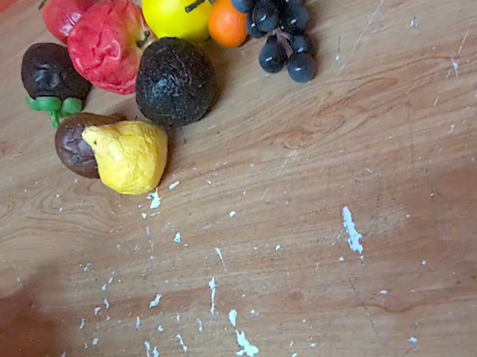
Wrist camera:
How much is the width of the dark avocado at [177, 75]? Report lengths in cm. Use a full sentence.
The estimated width of the dark avocado at [177, 75] is 5.5 cm.
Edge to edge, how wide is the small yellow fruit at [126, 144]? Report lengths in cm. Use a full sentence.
Side to side, the width of the small yellow fruit at [126, 144] is about 5.0 cm.
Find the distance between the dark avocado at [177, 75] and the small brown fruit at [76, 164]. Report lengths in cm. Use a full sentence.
The 3D distance between the dark avocado at [177, 75] and the small brown fruit at [76, 164] comes to 12.7 cm.
